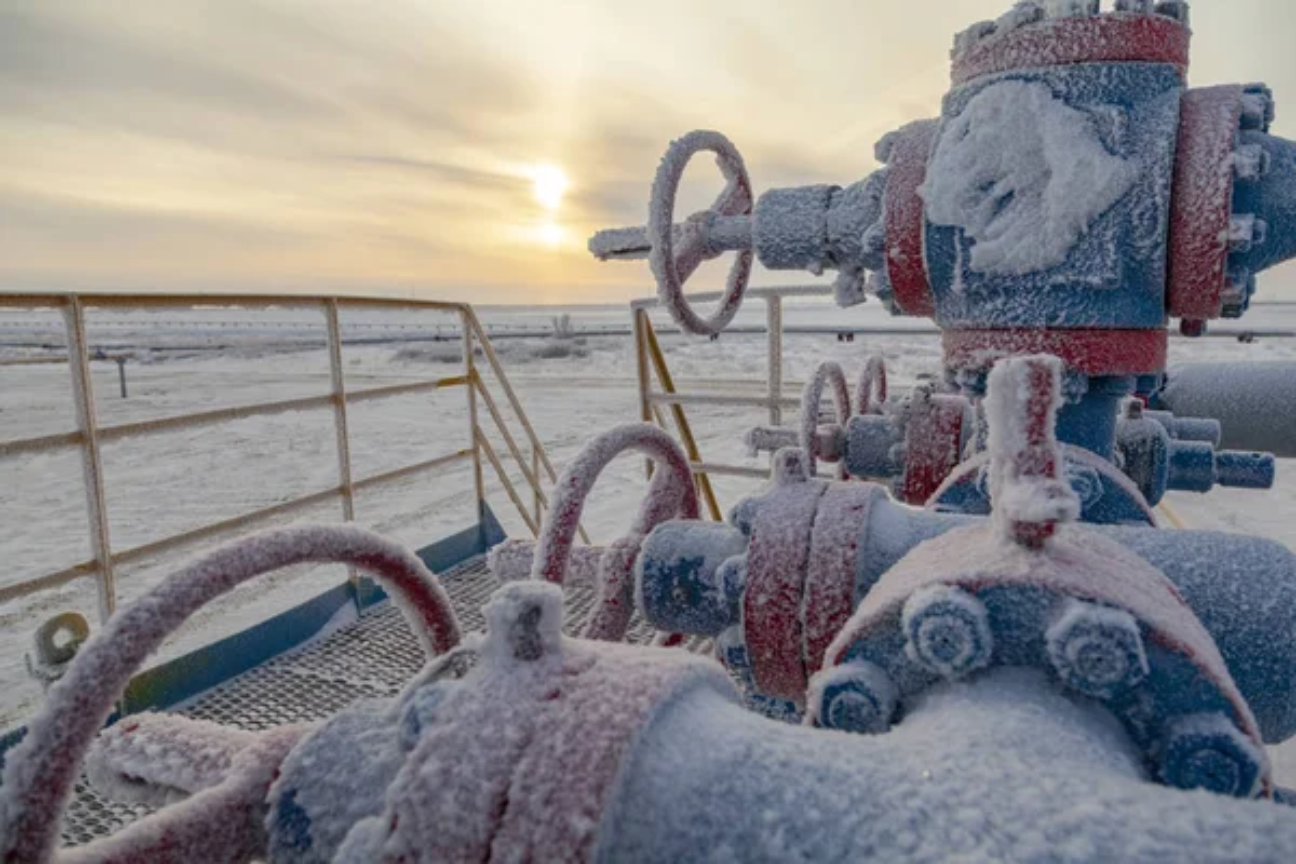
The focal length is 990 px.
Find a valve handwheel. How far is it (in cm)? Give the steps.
Location: (625, 549)
Endpoints: (582, 636), (651, 424)
Size in the image = sqrt((651 - 582)**2 + (636 - 424)**2) = 223 px
Physical size ~ 38.1 cm
Distance = focal length * physical size / size in the image = 990 * 38.1 / 223 = 169.1 cm
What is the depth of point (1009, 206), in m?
2.03
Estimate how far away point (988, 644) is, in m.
1.23
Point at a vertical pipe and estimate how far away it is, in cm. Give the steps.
Location: (89, 448)
Endpoints: (72, 297), (106, 616)
Size in the image = sqrt((106 - 72)**2 + (616 - 297)**2) = 321 px
Physical size ~ 89.4 cm
Distance = focal length * physical size / size in the image = 990 * 89.4 / 321 = 275.7 cm
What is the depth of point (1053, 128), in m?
1.99
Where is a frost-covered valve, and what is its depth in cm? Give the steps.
Location: (748, 232)
Endpoints: (590, 238), (880, 230)
Size in the image = sqrt((880 - 590)**2 + (238 - 230)**2) = 290 px
Physical size ~ 68.3 cm
Distance = focal length * physical size / size in the image = 990 * 68.3 / 290 = 233.2 cm
